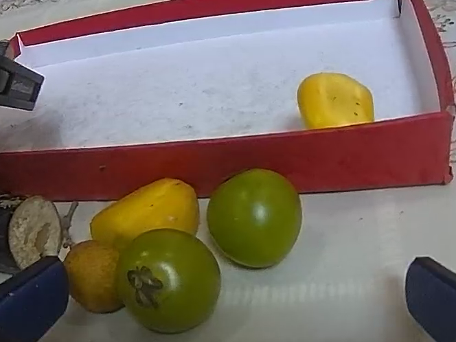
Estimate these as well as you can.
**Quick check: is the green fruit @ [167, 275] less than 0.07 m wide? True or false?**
true

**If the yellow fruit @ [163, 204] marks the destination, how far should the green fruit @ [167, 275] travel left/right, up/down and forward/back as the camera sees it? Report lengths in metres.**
0.007 m to the left, 0.017 m up, 0.041 m forward

